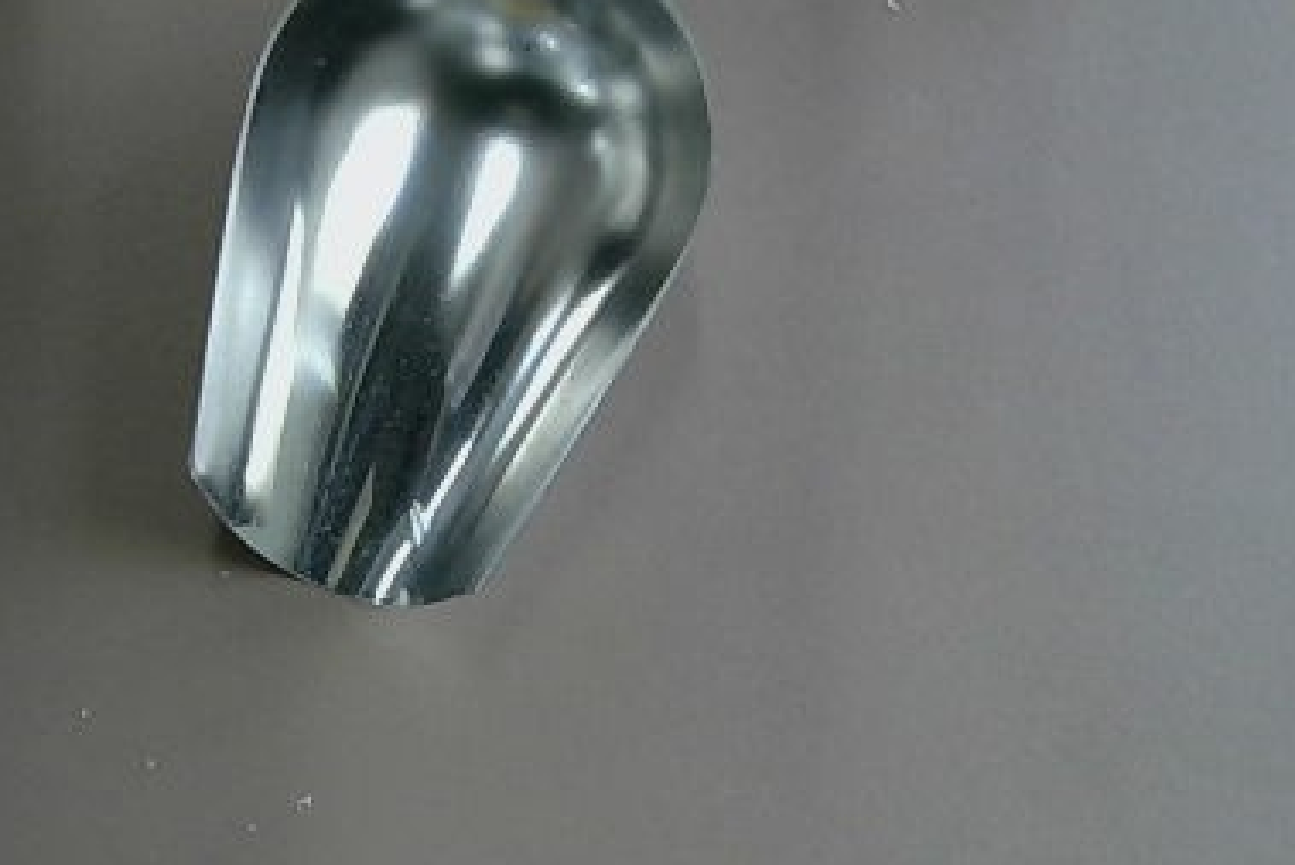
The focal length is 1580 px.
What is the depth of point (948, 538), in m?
0.358
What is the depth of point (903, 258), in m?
0.365
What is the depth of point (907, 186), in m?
0.366
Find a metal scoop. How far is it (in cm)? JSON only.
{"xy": [442, 285], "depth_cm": 33.9}
